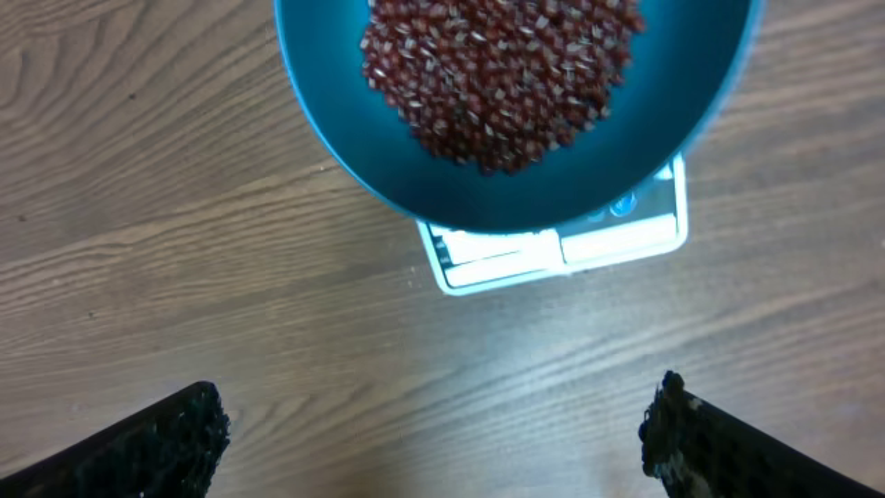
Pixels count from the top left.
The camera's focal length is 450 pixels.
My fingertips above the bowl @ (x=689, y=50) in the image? No.
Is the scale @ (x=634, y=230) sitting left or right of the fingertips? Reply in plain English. My answer: right.
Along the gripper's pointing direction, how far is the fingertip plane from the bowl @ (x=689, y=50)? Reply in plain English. It's 128mm.
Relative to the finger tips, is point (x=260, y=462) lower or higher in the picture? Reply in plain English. In the picture, point (x=260, y=462) appears lower than the finger tips.
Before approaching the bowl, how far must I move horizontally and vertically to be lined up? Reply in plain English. Slide 100mm right and 65mm up.
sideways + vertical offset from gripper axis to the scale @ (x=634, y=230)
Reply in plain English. The gripper should go 113mm right and 33mm down.
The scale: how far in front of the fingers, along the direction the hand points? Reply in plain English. The scale is 172mm ahead.
